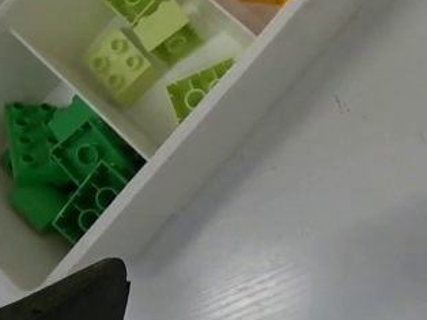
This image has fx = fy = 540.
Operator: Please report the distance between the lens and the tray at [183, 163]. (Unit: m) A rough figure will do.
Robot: 0.29 m
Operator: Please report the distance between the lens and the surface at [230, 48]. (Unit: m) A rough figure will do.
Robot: 0.35 m
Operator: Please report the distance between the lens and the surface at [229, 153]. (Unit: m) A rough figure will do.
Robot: 0.34 m
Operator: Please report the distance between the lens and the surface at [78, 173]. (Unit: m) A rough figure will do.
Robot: 0.34 m
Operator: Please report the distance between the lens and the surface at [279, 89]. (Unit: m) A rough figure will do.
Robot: 0.33 m
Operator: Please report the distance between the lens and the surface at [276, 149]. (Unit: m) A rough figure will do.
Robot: 0.34 m
